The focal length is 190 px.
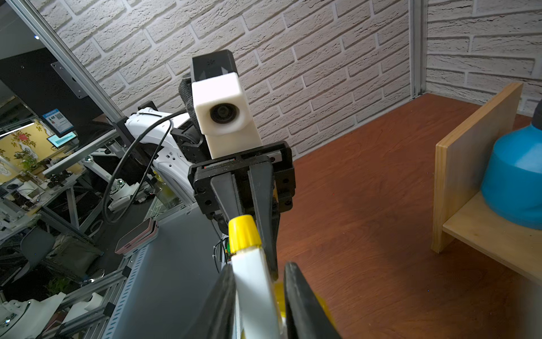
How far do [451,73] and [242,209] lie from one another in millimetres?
842

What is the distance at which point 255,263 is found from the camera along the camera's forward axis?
3.28 inches

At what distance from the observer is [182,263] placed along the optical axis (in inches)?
24.12

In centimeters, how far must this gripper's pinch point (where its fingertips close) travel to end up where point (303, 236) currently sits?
42.5

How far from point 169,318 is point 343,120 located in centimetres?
83.6

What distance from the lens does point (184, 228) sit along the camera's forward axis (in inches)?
29.45

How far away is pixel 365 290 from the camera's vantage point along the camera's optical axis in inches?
13.88

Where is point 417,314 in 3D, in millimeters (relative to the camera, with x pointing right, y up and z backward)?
(248, -220, -301)

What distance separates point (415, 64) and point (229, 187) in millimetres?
871

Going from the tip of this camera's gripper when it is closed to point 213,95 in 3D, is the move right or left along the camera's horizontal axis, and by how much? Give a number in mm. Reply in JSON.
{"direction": "left", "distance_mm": 32}

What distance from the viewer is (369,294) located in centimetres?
34.7

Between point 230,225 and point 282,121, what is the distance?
68.2cm

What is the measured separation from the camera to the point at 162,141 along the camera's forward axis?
407 millimetres

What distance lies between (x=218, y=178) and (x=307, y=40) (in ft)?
2.088

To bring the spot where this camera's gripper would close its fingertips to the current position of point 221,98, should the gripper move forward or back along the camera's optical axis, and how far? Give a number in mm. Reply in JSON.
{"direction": "forward", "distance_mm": 29}

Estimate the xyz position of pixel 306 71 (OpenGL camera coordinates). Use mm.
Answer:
(157, 310, -667)

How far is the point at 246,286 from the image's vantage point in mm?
80

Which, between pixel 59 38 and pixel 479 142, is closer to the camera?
pixel 479 142

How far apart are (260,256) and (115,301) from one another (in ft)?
2.654

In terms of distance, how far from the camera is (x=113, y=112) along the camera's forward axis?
661 mm

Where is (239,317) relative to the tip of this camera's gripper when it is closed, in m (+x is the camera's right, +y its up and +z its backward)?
(-0.010, -0.007, 0.017)

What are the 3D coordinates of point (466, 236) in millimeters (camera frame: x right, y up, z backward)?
(307, -98, -283)

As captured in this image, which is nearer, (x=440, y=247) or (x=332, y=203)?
(x=440, y=247)

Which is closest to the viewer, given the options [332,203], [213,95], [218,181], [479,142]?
[213,95]

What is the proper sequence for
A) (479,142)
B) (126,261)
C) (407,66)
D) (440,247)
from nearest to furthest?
(479,142), (440,247), (407,66), (126,261)

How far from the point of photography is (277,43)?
0.615 metres
